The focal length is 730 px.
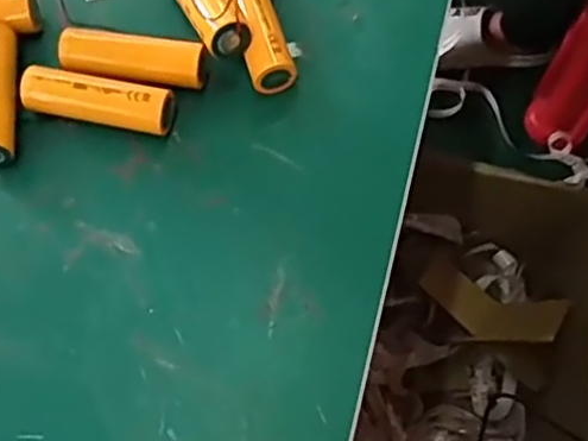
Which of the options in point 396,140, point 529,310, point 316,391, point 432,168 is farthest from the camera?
point 432,168

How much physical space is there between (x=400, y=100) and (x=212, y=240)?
11.7 centimetres

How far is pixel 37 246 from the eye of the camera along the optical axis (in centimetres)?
34.3

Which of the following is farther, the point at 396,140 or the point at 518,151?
the point at 518,151

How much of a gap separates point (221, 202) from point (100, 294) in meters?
0.07

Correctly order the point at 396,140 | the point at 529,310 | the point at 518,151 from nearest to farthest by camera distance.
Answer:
the point at 396,140 < the point at 529,310 < the point at 518,151

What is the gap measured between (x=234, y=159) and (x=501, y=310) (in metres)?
0.53

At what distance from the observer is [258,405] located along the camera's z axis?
308mm

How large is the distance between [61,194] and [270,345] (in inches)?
5.04

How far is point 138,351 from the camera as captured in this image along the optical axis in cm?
31.8

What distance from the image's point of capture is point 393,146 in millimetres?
357

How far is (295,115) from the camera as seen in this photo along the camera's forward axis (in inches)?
14.53

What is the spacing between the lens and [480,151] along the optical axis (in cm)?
120.0

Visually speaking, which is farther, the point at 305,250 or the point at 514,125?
the point at 514,125

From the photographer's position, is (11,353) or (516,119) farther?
(516,119)

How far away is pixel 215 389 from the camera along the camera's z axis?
311 mm

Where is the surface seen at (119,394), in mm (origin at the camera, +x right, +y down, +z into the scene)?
(-76, 75, 310)

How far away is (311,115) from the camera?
14.53 inches

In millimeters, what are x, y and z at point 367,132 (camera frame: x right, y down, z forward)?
(35, -42, 362)

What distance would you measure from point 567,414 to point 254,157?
0.56 m

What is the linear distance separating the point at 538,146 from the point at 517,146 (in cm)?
3.2

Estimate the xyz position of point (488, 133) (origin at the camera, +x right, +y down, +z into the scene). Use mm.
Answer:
(311, -137, 1206)

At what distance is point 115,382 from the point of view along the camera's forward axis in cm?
31.2
